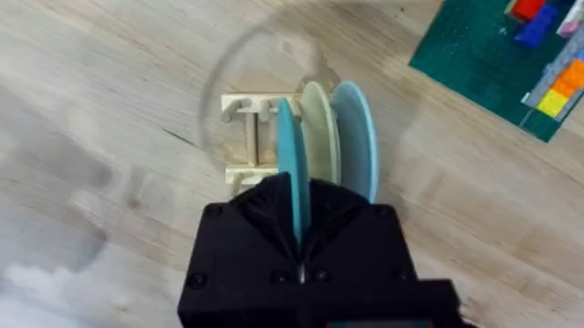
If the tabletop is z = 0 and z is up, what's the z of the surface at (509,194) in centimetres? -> 0.0cm.
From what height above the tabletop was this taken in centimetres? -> 30.6cm.
